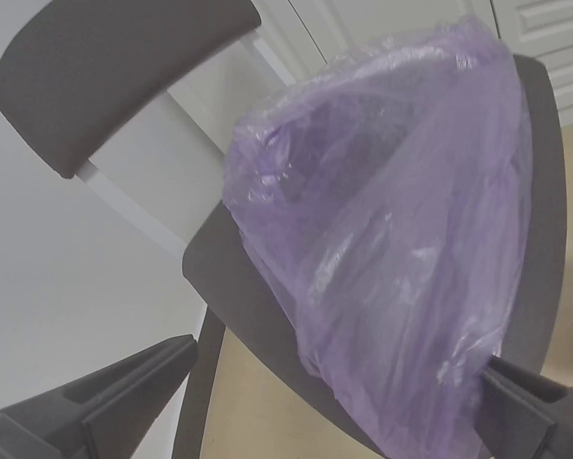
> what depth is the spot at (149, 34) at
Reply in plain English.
Its depth is about 0.266 meters.
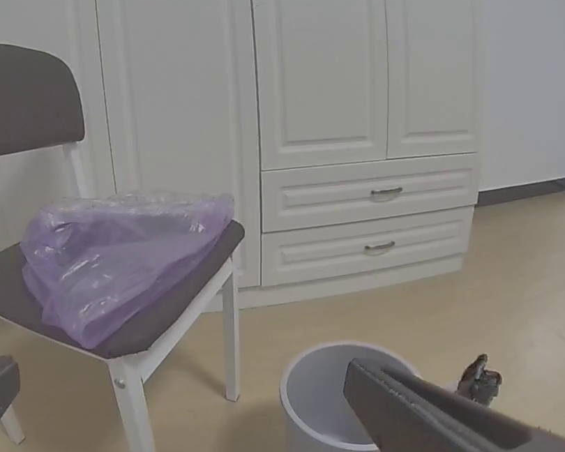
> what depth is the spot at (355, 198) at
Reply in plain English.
Its depth is about 1.113 meters.
